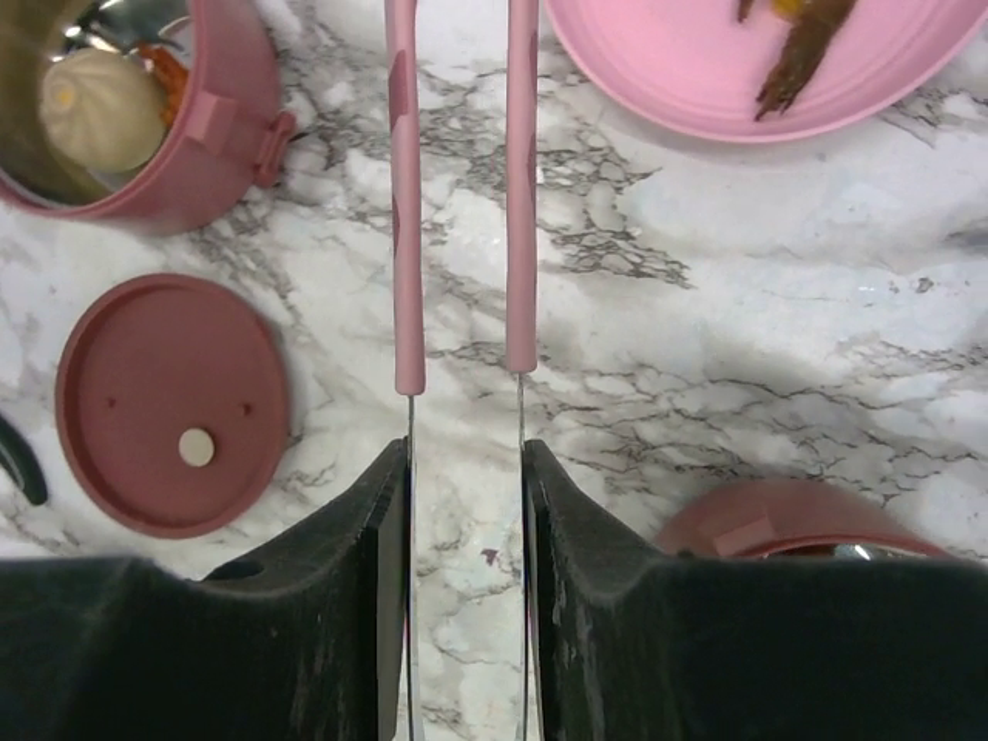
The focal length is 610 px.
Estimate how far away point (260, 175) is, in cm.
28.6
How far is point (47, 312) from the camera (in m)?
0.352
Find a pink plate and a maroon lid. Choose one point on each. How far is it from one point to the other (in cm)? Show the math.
Pink plate: at (673, 60), depth ≈ 27.8 cm
Maroon lid: at (173, 386), depth ≈ 33.6 cm
Offset across the image ≈ 30.4 cm
Depth offset = 33.6 - 27.8 = 5.8 cm
Distance = √(offset across the image² + depth offset²) = √(30.4² + 5.8²) = 30.9 cm
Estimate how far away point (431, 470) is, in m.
0.321
